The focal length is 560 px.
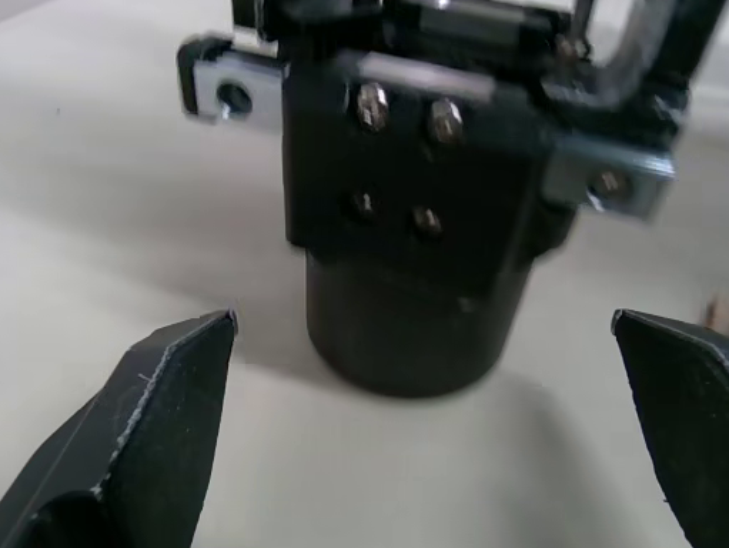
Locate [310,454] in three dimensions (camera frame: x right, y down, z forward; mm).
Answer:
(-11, 35, 108)

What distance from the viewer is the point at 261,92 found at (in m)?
0.09

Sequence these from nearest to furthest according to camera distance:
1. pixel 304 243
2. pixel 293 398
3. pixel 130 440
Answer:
1. pixel 130 440
2. pixel 304 243
3. pixel 293 398

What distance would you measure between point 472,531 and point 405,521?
0.47 inches

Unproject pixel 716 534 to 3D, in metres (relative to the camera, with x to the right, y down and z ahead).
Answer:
(0.045, 0.034, 0.069)

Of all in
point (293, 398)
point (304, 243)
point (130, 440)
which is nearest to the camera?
point (130, 440)

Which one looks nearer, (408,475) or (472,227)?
(472,227)

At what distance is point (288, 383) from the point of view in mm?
121

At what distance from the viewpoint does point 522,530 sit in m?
0.10

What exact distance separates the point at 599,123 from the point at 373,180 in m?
0.03

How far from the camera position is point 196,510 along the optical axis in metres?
0.08

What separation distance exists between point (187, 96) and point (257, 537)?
0.244ft

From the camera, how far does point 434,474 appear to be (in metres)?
0.11

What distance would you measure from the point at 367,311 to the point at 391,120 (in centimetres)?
3.9

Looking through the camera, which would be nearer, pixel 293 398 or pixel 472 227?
pixel 472 227

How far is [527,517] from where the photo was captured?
0.329 feet

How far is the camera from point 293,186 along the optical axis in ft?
0.29

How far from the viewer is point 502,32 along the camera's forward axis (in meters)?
0.10

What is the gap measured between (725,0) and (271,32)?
0.06 metres

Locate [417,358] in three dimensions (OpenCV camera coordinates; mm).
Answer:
(10, 17, 110)

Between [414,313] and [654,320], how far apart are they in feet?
0.13

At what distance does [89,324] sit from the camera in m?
0.13

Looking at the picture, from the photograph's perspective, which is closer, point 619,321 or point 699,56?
point 699,56
